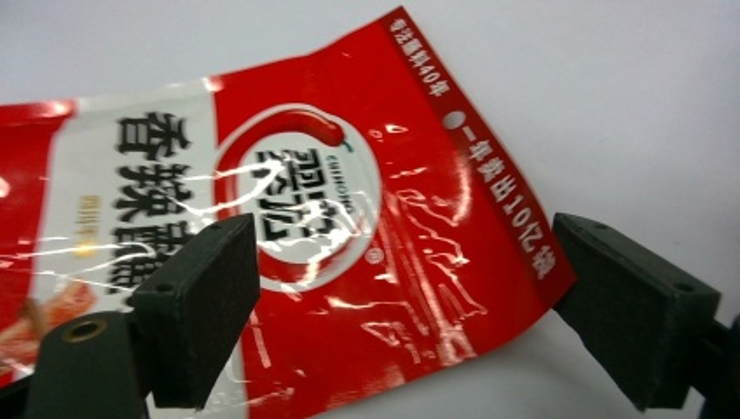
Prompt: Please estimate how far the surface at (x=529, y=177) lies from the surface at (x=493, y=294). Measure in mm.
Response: 51 millimetres

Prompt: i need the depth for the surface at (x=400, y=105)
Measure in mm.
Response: 156 millimetres

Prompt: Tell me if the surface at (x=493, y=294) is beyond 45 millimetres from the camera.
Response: Yes

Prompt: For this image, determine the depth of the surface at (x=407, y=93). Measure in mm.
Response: 159 millimetres

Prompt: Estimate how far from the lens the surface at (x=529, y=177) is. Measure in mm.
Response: 138 millimetres

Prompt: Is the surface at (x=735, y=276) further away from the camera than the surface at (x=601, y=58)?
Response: No

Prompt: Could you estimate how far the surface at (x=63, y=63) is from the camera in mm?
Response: 204 millimetres

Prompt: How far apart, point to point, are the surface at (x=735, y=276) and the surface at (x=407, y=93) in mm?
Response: 125 millimetres

